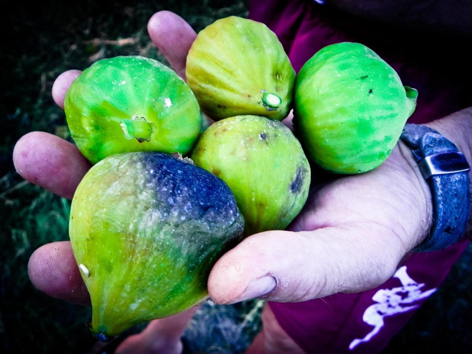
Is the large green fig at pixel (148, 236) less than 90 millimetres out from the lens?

Nope.

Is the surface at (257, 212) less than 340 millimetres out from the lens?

Yep.

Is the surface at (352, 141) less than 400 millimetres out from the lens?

Yep.

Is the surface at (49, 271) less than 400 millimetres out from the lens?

Yep.

